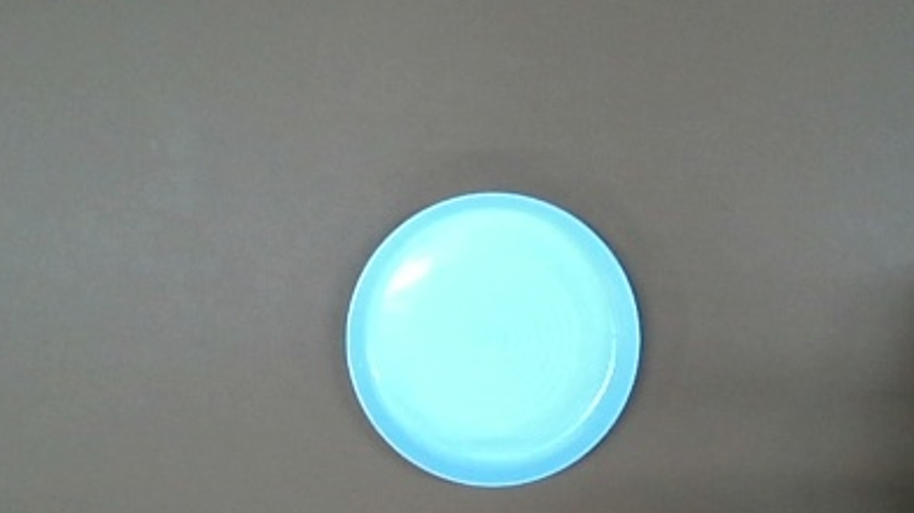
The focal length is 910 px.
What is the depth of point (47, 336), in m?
0.591
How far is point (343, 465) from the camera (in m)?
0.599
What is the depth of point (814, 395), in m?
0.594
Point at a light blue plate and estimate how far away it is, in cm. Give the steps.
Position in the image: (493, 329)
Opposite edges: (494, 192), (494, 486)
Size in pixels = 486 - 192 = 294 px
Actual size ~ 18.7 cm
Distance = focal length * actual size / size in pixels = 910 * 18.7 / 294 = 57.9 cm
